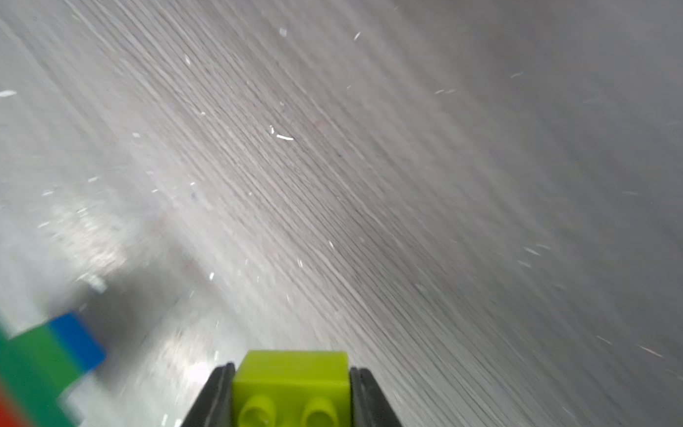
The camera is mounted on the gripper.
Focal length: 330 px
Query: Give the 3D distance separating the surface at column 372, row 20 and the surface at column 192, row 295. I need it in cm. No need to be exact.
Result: Roughly 18 cm
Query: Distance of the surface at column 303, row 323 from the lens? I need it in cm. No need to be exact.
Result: Roughly 18 cm
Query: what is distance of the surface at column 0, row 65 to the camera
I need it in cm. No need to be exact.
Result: Roughly 16 cm
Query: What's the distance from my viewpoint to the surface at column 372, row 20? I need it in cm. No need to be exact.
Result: Roughly 19 cm
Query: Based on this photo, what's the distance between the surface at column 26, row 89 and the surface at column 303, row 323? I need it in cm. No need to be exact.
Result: Roughly 20 cm
